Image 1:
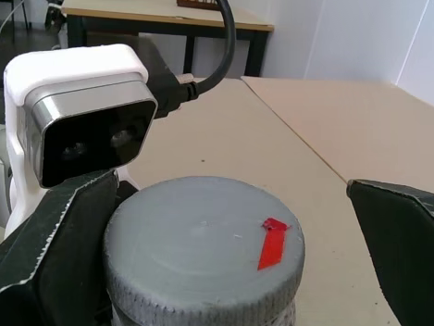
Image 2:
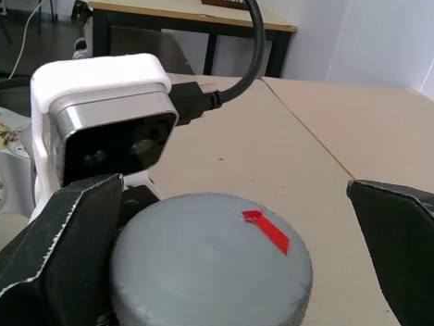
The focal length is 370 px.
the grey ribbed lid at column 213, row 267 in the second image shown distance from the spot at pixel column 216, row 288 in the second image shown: 0.2 inches.
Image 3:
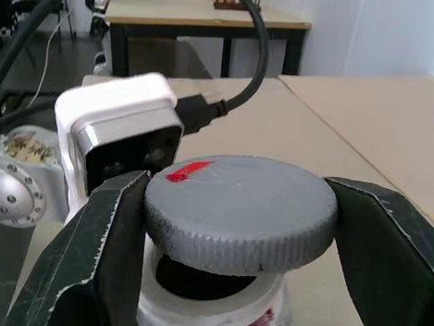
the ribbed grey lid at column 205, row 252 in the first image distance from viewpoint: 3.0 inches.
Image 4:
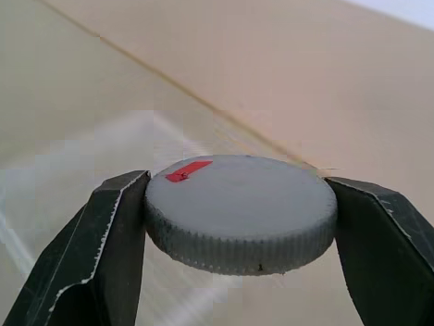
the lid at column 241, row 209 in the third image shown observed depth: 3.4 inches.
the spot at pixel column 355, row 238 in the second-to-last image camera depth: 3.3 inches.
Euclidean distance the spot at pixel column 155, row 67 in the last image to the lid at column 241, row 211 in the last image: 10.6 inches.
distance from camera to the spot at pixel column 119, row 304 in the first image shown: 2.9 inches.
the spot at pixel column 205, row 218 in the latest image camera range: 3.2 inches.
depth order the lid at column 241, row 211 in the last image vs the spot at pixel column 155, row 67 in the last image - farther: The spot at pixel column 155, row 67 in the last image.
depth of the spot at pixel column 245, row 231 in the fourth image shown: 3.0 inches.
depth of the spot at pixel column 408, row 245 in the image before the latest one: 2.6 inches.
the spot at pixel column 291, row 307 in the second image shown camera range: 2.9 inches.
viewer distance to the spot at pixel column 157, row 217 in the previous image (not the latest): 3.3 inches.
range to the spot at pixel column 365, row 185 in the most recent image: 3.5 inches.
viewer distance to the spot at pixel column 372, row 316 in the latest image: 3.0 inches.
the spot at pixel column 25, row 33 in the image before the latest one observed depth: 5.9 inches.
